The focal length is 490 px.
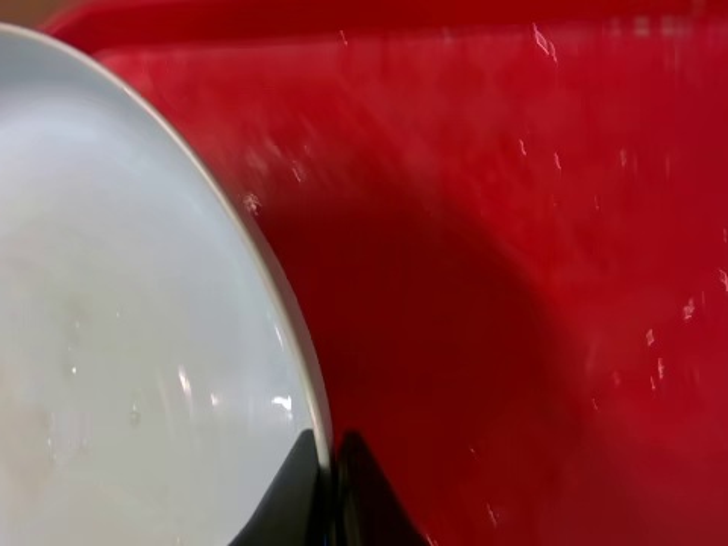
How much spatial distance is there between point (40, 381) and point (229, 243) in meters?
0.068

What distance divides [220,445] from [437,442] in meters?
0.061

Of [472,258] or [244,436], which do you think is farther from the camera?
[472,258]

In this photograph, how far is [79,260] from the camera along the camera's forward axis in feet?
0.367

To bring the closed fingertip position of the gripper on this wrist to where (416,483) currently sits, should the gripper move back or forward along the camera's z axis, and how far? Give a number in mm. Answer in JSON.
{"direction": "forward", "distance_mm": 42}

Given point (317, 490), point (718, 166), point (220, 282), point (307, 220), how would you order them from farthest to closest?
point (307, 220) > point (718, 166) > point (220, 282) > point (317, 490)

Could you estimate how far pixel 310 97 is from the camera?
16.3 cm

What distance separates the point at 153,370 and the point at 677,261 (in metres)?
0.128

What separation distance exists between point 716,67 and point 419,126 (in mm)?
75

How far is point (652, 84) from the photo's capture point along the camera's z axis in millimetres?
131

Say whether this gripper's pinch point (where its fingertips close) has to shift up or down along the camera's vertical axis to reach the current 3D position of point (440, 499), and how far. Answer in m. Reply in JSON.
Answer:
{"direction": "down", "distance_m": 0.027}

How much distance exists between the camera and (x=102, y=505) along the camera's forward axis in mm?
116

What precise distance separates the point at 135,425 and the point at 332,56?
125mm

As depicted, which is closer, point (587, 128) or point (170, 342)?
point (170, 342)

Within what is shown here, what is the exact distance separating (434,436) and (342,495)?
6.9cm

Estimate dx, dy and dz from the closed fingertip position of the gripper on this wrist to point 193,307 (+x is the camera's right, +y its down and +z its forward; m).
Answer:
(-0.031, -0.027, 0.011)

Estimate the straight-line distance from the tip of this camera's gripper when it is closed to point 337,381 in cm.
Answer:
5.2

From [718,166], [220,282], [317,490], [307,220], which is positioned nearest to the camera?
[317,490]

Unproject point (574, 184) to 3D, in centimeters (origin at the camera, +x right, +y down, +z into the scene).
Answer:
(5.5, -2.4, 13.4)

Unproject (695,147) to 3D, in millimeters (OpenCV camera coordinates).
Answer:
(82, -31, 126)

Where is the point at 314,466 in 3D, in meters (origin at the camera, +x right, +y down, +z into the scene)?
(-0.008, 0.030, 0.076)

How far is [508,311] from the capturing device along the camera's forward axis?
0.135 meters

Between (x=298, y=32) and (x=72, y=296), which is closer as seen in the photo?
(x=72, y=296)

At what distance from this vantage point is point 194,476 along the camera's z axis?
0.108 m

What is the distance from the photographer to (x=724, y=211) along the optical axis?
12.3cm

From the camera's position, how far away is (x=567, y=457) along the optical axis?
12.7 centimetres

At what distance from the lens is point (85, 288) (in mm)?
113
